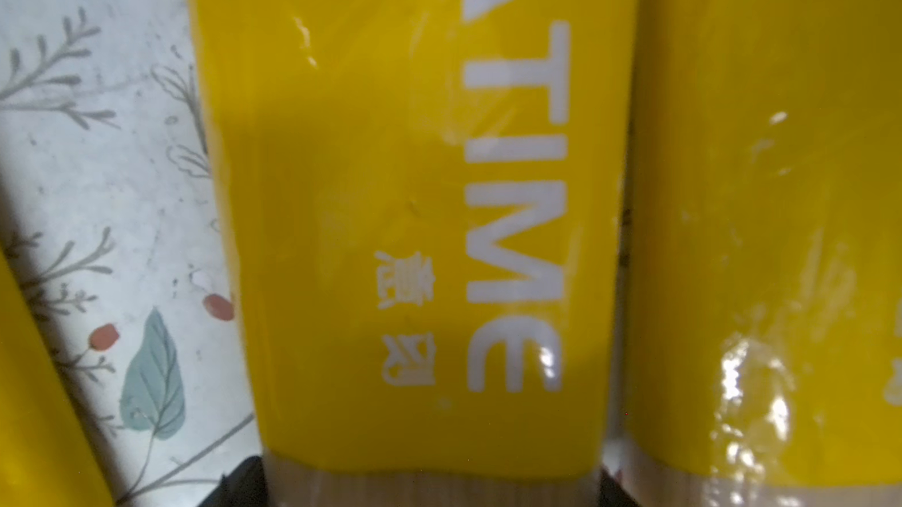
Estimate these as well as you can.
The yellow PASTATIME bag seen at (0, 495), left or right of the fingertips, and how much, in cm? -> left: 9.1 cm
